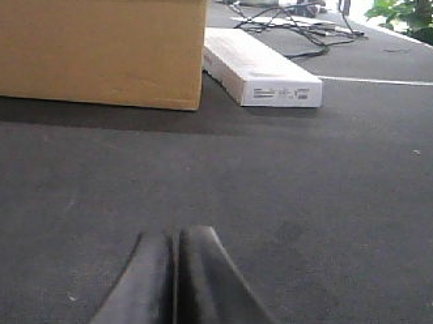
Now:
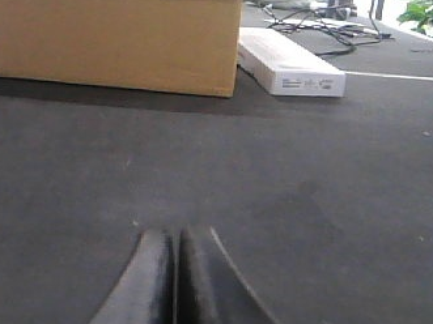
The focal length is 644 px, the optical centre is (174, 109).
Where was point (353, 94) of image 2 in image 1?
[331, 104]
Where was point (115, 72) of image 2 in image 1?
[64, 84]
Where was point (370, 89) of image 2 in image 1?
[349, 97]
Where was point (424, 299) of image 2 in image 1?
out of view
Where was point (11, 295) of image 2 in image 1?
out of view
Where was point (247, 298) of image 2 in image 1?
on the gripper
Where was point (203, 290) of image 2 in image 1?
on the gripper
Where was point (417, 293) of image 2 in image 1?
out of view
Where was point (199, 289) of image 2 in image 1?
on the gripper
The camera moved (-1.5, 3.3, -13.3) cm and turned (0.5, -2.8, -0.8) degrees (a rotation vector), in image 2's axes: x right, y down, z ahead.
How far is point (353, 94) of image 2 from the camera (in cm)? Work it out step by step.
In image 1: (331, 104)
Lens distortion: small
Corrected for the turn = (331, 104) rotated by (-0.5, 2.8, 0.8) degrees = (365, 112)
Shift in y = 112 − 94 = 18 px
Pixels from centre = 112 − 109 = 3 px
Depth = (focal length × move down − pixels from centre × move ahead) ÷ shift = (644 × 3.3 − 3 × (-13.3)) ÷ 18 = (2125.2 − (-39.9)) ÷ 18 = 2165.1 ÷ 18 = 120.3 cm
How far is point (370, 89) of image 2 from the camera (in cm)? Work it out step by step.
In image 1: (349, 97)
Lens distortion: small
Corrected for the turn = (349, 97) rotated by (-0.5, 2.8, 0.8) degrees = (383, 105)
Shift in y = 105 − 89 = 16 px
Pixels from centre = 105 − 109 = -4 px
Depth = (focal length × move down − pixels from centre × move ahead) ÷ shift = (644 × 3.3 − (-4) × (-13.3)) ÷ 16 = (2125.2 − 53.2) ÷ 16 = 2072 ÷ 16 = 129.5 cm
